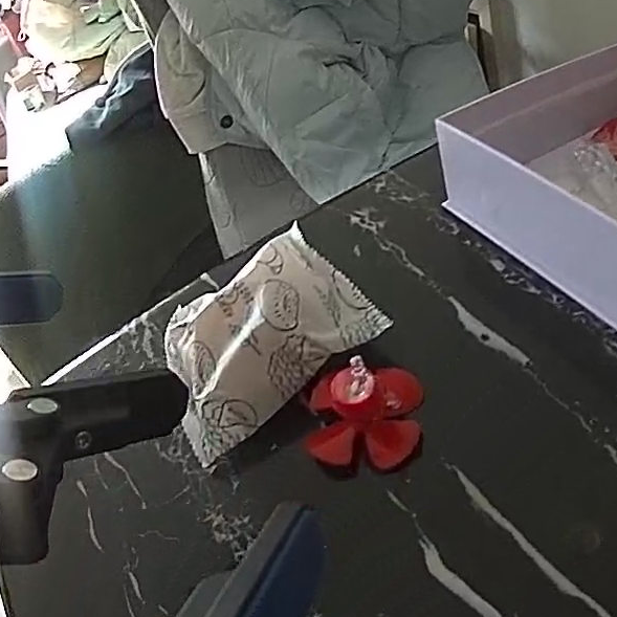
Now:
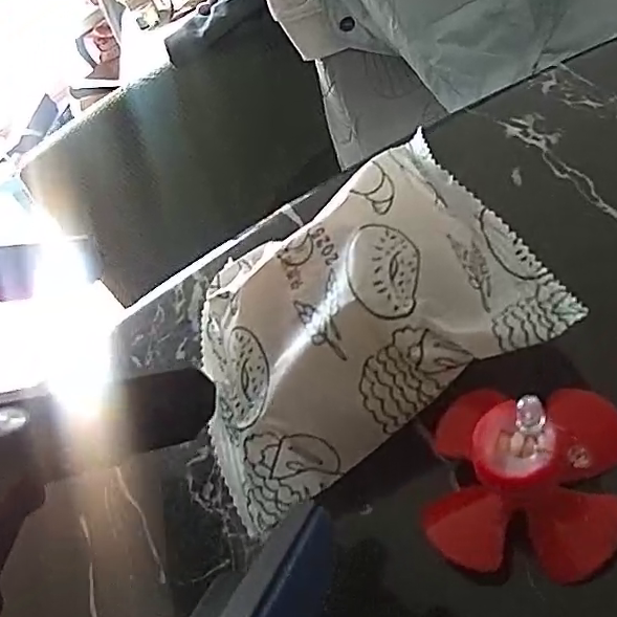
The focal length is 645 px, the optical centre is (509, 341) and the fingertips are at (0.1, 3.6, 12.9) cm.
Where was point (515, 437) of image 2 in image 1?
[353, 385]
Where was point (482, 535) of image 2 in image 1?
[339, 446]
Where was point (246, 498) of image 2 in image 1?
[202, 442]
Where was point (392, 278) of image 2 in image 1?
[284, 308]
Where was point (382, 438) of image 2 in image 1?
[281, 403]
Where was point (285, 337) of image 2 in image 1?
[224, 345]
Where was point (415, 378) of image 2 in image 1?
[299, 365]
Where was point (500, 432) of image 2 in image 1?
[344, 384]
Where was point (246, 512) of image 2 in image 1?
[202, 452]
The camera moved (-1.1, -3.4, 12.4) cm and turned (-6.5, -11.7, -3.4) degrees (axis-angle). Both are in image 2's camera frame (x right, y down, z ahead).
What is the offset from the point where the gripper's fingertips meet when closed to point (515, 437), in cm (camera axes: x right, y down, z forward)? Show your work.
Same point in image 1: (353, 385)
Lens distortion: small
Without the rotation = (353, 385) rotated by (6.5, 11.7, 3.4) degrees = (488, 306)
Shift in y = 306 - 437 = -131 px
Pixels from centre = 306 - 341 = -35 px
Depth = (focal length * move down - pixels from centre * move ahead) / shift = (645 * (-3.4) - (-35) * 12.4) / (-131) = (-2193 - (-434)) / (-131) = -1759 / (-131) = 13.4 cm
Right of the camera = (x - centre x) * depth / focal length = (515 - 509) * 13.4 / 645 = 0.1 cm
Down from the camera = (y - centre y) * depth / focal length = (437 - 341) * 13.4 / 645 = 2.0 cm
From the fingertips = (right, down, depth) - fingertips = (0.1, 2.0, 13.4) - (0.1, 3.6, 12.9) = (0.0, -1.6, 0.5) cm
Between the fingers? maybe
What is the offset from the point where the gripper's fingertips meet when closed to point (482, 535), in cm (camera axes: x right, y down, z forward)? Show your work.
Same point in image 1: (339, 446)
Lens distortion: small
Without the rotation = (339, 446) rotated by (6.5, 11.7, 3.4) degrees = (472, 364)
Shift in y = 364 - 535 = -171 px
Pixels from centre = 364 - 341 = 23 px
Depth = (focal length * move down - pixels from centre * move ahead) / shift = (645 * (-3.4) - 23 * 12.4) / (-171) = (-2193 - 285.2) / (-171) = -2478.2 / (-171) = 14.5 cm
Right of the camera = (x - centre x) * depth / focal length = (482 - 509) * 14.5 / 645 = -0.6 cm
Down from the camera = (y - centre y) * depth / focal length = (535 - 341) * 14.5 / 645 = 4.4 cm
From the fingertips = (right, down, depth) - fingertips = (-0.6, 4.4, 14.5) - (0.1, 3.6, 12.9) = (-0.7, 0.8, 1.6) cm
Between the fingers? maybe
